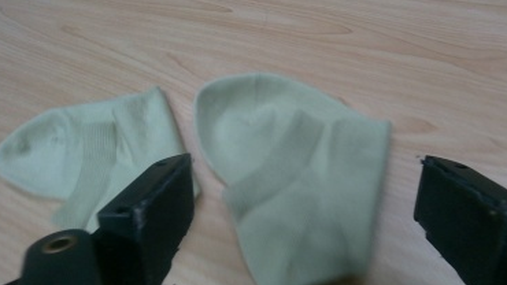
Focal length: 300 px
Query: Set the gripper width for the sock seen at (293, 151): how wide is it?
Result: 0.095 meters.
